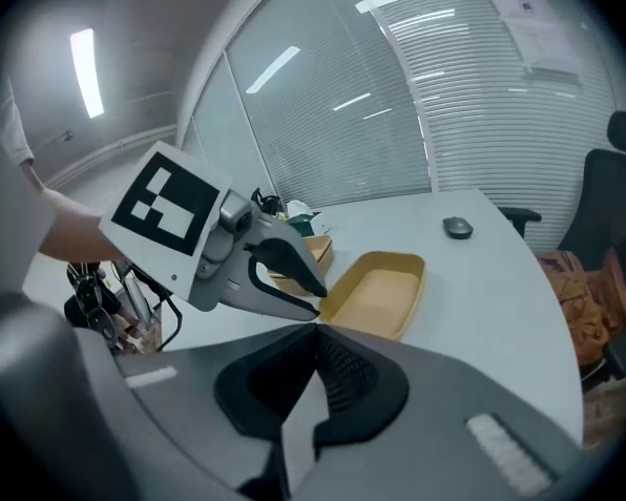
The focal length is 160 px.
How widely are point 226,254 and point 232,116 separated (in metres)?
1.648

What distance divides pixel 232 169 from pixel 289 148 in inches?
34.19

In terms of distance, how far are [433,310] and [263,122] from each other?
4.476ft

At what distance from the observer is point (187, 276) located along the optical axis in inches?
3.05

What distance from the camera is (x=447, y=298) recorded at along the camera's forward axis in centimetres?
17.8

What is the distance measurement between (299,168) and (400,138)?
63.6cm

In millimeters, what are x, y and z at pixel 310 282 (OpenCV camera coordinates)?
(-3, 36, 180)

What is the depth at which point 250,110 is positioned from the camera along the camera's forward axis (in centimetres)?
93.2

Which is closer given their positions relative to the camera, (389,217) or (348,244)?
(348,244)

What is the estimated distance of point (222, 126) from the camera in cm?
120.1

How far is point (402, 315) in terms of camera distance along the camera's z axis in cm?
18.8

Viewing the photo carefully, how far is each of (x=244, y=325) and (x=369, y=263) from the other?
0.265 m

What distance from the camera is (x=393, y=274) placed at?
0.258 m

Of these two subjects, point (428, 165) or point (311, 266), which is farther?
point (428, 165)

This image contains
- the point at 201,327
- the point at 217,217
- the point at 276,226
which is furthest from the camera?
the point at 201,327

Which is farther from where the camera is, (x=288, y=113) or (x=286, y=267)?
(x=288, y=113)

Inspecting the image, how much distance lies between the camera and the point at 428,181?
580 mm

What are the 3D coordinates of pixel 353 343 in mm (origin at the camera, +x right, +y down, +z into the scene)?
(22, 51, 78)

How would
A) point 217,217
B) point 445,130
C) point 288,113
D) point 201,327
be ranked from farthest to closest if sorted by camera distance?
point 288,113, point 445,130, point 201,327, point 217,217

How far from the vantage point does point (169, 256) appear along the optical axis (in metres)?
0.072

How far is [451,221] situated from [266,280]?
491mm

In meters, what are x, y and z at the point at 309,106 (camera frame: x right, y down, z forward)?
(-0.025, -0.802, 0.700)

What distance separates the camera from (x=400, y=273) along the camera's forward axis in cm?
25.1
